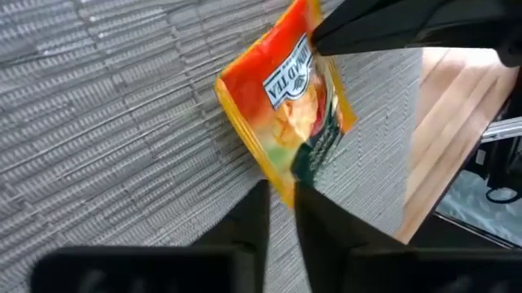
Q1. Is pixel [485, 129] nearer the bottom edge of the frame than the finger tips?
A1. no

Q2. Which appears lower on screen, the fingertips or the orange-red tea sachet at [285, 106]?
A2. the fingertips

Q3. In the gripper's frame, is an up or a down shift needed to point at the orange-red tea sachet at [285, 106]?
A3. up

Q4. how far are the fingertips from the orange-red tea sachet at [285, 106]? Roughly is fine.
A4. 4 centimeters

